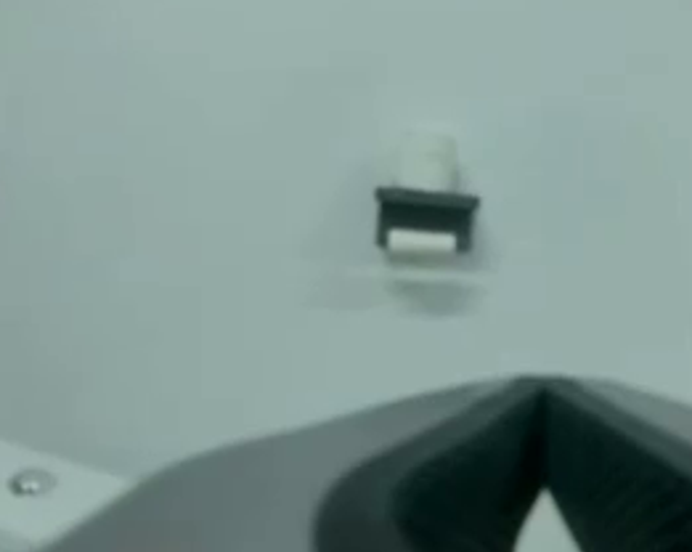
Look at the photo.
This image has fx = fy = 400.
* **range to the surface at (449, 99) (metres):** 0.692
* **lens-to-surface at (558, 327) distance (metres):** 0.703
* **point-to-point distance the surface at (518, 274)–the surface at (536, 303) (metres):** 0.068
* **distance from the surface at (298, 404) to the surface at (634, 144) (metres):** 0.840
* **the surface at (518, 274) camera distance (metres):** 0.705
* **depth at the surface at (298, 404) (metres):** 0.795
* **the surface at (343, 107) z-depth (metres):** 0.729
* **the surface at (343, 107) / the surface at (449, 99) distance (metres):** 0.199
